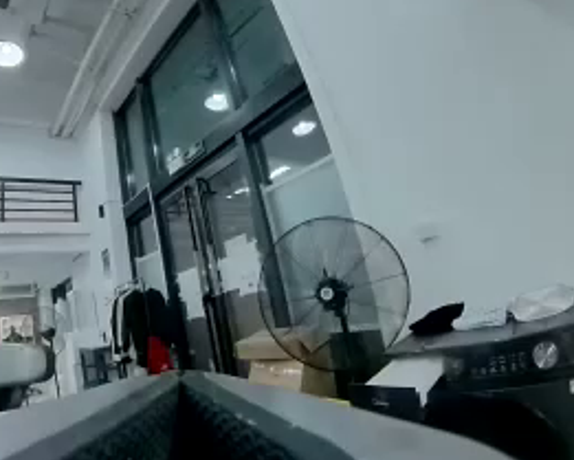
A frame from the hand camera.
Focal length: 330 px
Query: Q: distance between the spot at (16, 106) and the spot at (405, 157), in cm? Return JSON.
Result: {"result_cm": 647.1}
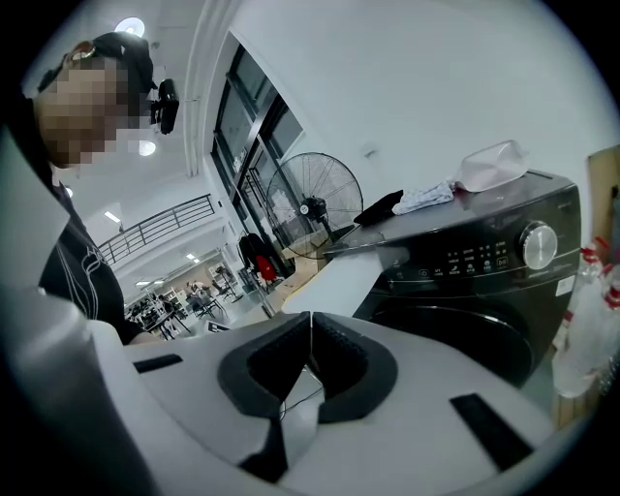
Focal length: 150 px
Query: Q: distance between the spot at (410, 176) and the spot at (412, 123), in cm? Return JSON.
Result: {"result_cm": 33.7}
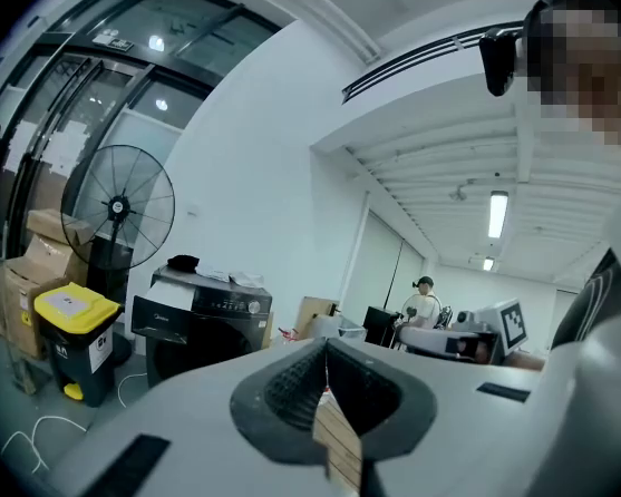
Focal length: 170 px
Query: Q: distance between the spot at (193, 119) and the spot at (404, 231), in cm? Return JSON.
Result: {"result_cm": 397.6}
